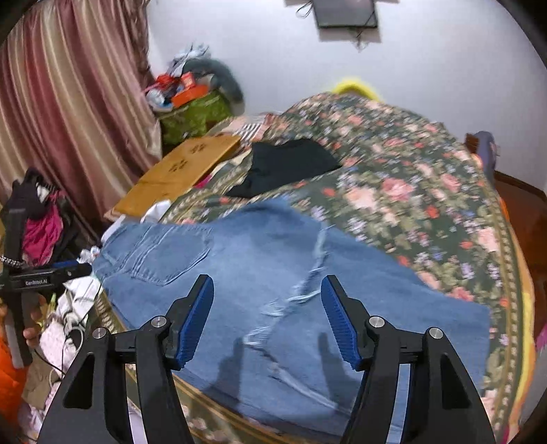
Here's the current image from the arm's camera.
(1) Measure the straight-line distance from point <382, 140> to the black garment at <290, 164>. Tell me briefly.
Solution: My estimate is 29.7 cm.
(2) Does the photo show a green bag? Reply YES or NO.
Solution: YES
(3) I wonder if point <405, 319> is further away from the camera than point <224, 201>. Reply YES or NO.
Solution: NO
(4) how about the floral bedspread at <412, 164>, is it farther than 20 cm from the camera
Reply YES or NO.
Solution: YES
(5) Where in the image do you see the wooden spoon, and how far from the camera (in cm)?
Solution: I can't spot any wooden spoon.
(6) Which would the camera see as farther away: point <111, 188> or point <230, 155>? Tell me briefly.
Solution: Point <111, 188> lies farther out.
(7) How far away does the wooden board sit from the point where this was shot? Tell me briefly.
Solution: It's roughly 72.5 cm from the lens.
